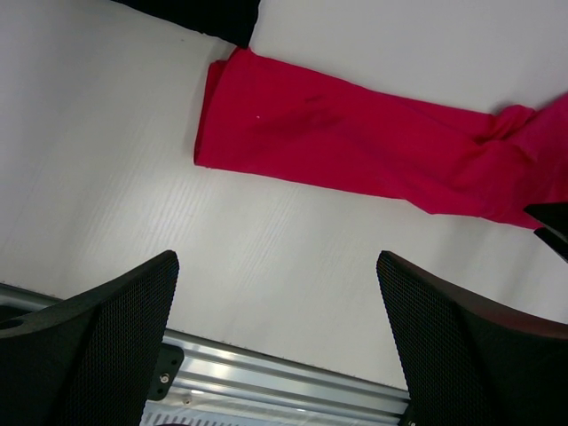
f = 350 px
In terms of depth, which comes first from the camera: the spot at (540, 218) or the spot at (238, 217)?
The spot at (238, 217)

Along the viewing direction, how far away is the spot at (516, 368)?
Approx. 6.2 cm

Work out how far the spot at (253, 114) is from the spot at (545, 169).
Approx. 47.2 cm

Determine the distance from the spot at (540, 218) to the spot at (508, 240).
Approx. 12.1 cm

How far from the camera would you say the spot at (490, 268) is?
Approx. 57.5 cm

